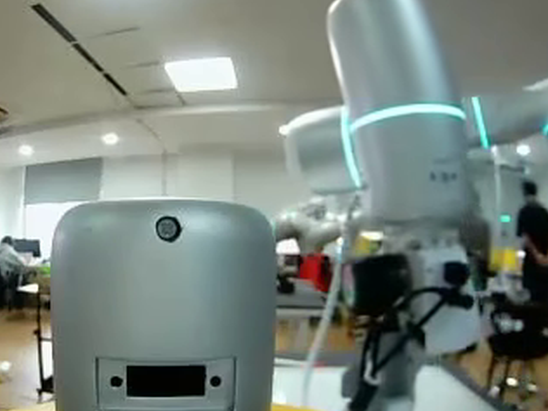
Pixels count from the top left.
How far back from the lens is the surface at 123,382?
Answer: It's about 2.4 inches away.
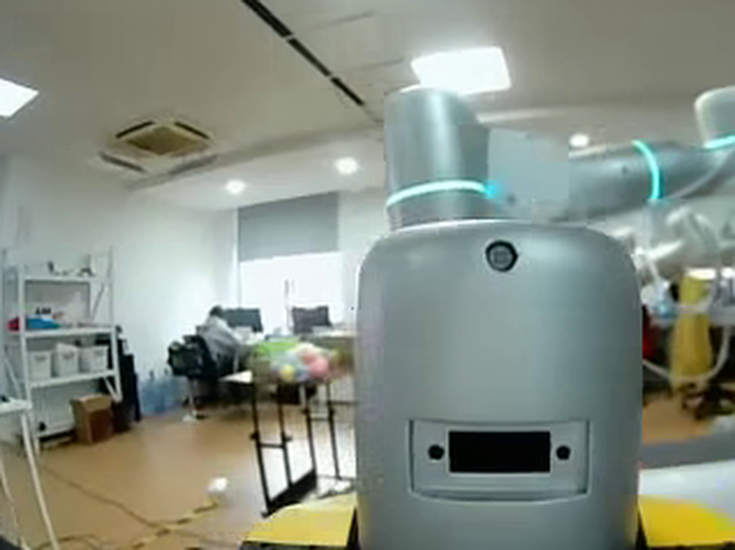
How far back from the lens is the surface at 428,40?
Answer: It's about 110.1 inches away.
